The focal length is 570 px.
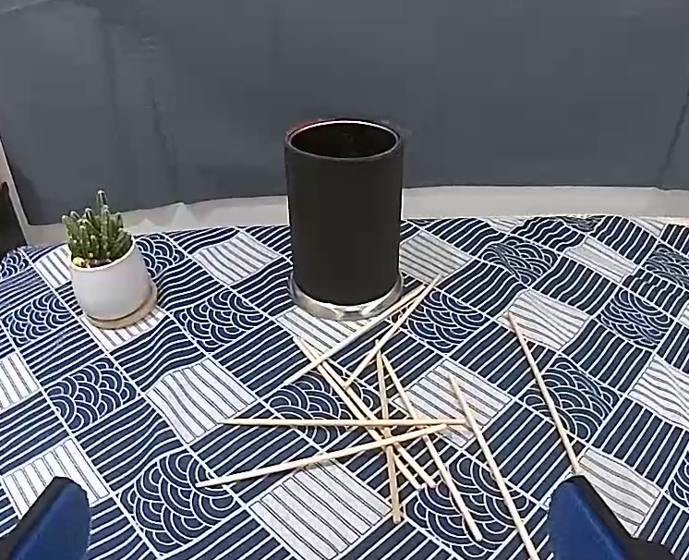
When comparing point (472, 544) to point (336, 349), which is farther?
point (336, 349)

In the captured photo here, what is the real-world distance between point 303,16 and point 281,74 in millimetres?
76

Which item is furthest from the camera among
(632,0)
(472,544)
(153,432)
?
(632,0)

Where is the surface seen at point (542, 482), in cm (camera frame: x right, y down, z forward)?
(14.9, 14.8, 38.8)

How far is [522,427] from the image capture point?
431mm

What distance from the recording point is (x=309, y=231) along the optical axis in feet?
1.668

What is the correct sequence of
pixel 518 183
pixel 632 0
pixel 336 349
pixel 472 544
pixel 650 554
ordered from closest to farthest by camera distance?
pixel 650 554, pixel 472 544, pixel 336 349, pixel 632 0, pixel 518 183

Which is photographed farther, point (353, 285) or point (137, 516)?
point (353, 285)

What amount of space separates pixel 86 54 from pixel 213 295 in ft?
1.107

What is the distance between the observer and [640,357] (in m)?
0.489

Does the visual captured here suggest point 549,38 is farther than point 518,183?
No

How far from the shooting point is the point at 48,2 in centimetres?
55.1

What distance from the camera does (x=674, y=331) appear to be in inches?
20.47

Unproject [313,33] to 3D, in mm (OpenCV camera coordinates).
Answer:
(-33, -283, 611)

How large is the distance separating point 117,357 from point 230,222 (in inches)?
11.67

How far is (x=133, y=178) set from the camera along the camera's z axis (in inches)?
27.59

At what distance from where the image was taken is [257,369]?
492mm

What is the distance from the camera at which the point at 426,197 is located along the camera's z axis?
74.7 cm

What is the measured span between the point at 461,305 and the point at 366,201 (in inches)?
6.02

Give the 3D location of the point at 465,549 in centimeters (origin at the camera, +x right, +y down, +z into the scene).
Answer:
(8.4, 17.9, 34.7)

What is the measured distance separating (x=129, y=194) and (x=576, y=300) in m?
0.564

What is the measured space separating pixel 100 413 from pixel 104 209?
194 millimetres

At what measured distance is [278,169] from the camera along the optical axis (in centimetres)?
71.2
